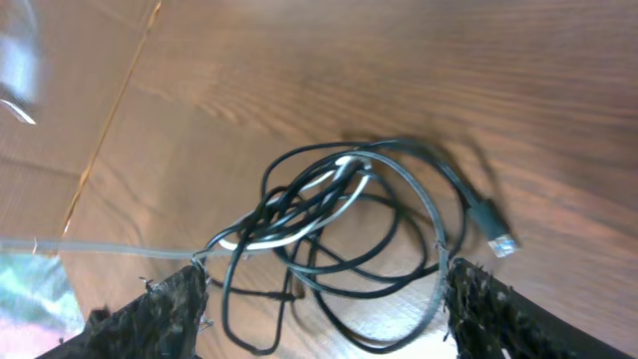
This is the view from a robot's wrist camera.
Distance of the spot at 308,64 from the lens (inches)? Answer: 15.7 inches
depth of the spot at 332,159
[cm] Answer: 29.3 centimetres
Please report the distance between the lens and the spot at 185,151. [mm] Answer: 527 millimetres
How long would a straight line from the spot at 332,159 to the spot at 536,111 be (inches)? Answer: 6.3 inches
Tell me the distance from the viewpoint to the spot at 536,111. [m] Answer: 0.234 metres
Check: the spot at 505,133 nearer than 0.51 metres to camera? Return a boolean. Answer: true
